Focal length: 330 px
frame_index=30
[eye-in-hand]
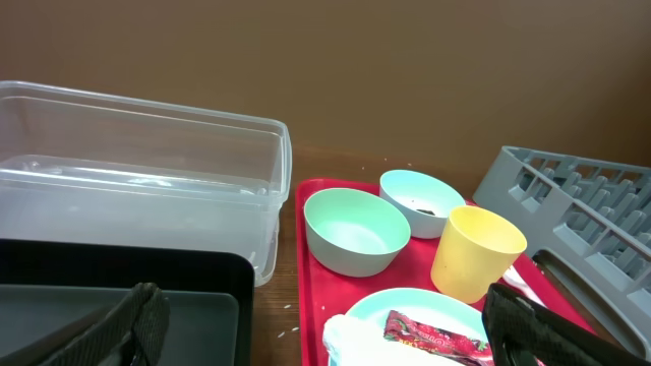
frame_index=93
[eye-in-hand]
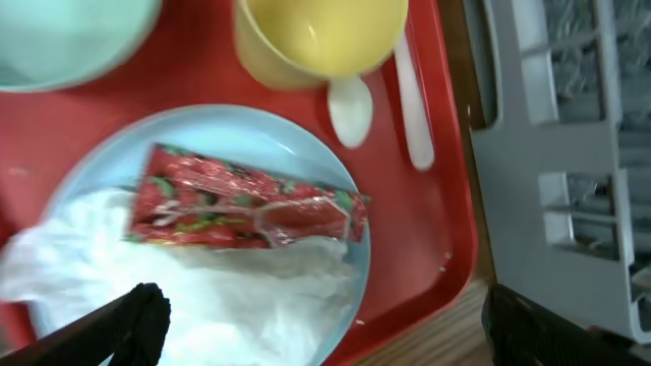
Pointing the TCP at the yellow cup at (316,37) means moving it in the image up.
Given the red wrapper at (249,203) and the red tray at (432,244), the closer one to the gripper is the red wrapper.
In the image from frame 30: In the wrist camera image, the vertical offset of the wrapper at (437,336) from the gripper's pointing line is 6.9 inches down.
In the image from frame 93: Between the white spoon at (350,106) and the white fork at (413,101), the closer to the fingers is the white spoon.
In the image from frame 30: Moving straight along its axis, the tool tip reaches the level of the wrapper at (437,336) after 5.1 inches.
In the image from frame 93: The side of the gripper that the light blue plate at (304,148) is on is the left.
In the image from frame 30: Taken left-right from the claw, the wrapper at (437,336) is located 3.9 inches to the right.
